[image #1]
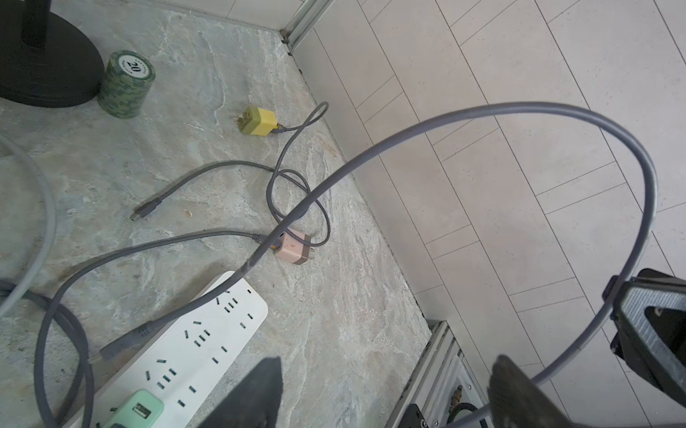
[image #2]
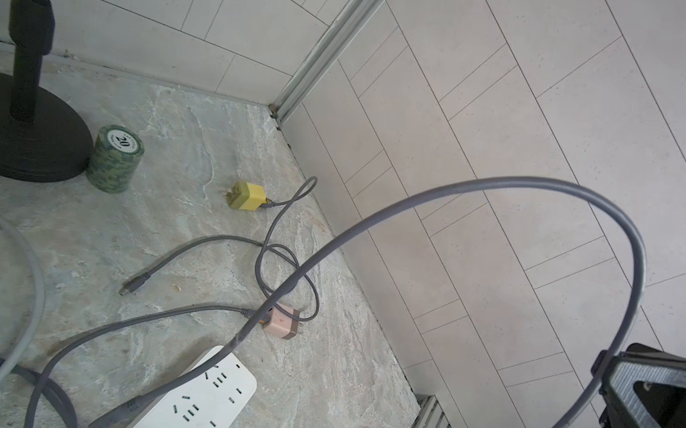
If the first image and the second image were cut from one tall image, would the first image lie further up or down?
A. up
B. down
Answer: B
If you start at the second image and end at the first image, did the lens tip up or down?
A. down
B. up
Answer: A
